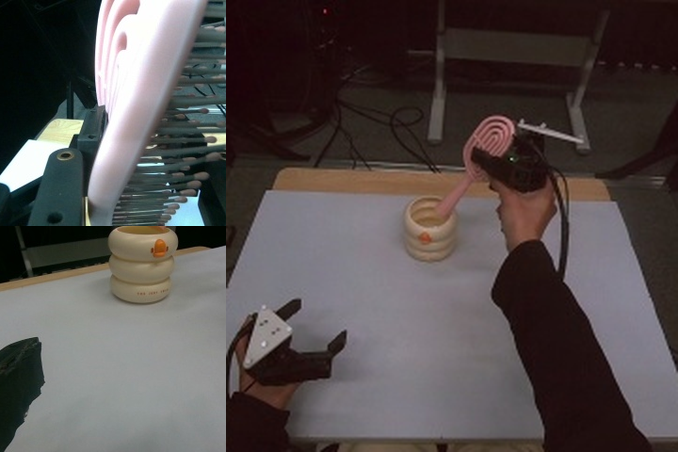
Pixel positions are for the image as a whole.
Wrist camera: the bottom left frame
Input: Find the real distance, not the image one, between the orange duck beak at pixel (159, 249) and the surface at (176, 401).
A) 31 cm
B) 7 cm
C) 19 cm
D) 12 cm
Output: C
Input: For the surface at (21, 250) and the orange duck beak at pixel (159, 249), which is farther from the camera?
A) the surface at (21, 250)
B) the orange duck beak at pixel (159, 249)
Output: A
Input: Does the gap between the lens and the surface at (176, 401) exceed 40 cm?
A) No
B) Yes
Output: A
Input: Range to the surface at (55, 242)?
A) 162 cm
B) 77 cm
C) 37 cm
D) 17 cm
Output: A
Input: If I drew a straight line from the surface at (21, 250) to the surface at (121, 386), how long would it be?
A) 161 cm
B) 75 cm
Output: A
